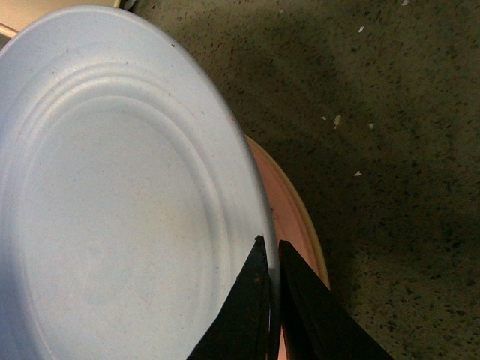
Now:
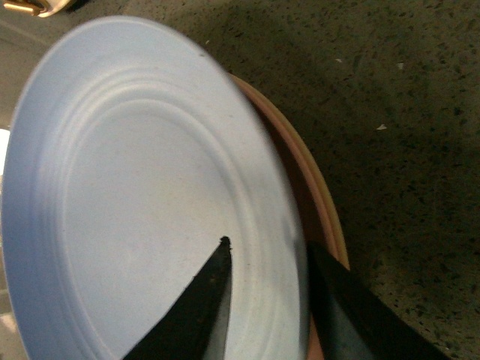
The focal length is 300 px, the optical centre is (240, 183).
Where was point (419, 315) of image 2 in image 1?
[390, 330]
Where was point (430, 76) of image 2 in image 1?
[394, 135]
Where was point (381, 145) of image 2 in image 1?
[357, 188]
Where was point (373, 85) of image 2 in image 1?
[350, 140]
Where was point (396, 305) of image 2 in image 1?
[372, 322]
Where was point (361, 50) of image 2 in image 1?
[341, 112]
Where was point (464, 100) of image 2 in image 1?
[419, 155]
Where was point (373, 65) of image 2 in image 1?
[350, 124]
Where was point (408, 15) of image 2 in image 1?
[376, 87]
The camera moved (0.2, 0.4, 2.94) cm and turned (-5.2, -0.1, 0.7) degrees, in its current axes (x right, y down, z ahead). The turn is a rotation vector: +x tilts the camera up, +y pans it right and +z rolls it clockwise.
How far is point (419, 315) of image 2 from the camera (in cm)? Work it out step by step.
Same point in image 1: (390, 330)
Lens distortion: small
With the camera's turn undone = (390, 330) rotated by (5.2, 0.1, -0.7) degrees = (386, 296)
Parallax in x = 386 - 419 = -33 px
Pixels from centre = 386 - 240 = 146 px
Depth = (focal length * move right - pixels from centre * move ahead) / parallax = (300 * 0.2 - 146 * 2.94) / (-33) = (60 - 429.24) / (-33) = -369.24 / (-33) = 11.2 cm
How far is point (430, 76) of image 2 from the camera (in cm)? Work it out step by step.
Same point in image 1: (394, 135)
Lens distortion: small
With the camera's turn undone = (394, 135) rotated by (5.2, 0.1, -0.7) degrees = (397, 105)
Parallax in x = 397 - 430 = -33 px
Pixels from centre = 397 - 240 = 157 px
Depth = (focal length * move right - pixels from centre * move ahead) / parallax = (300 * 0.2 - 157 * 2.94) / (-33) = (60 - 461.58) / (-33) = -401.58 / (-33) = 12.2 cm
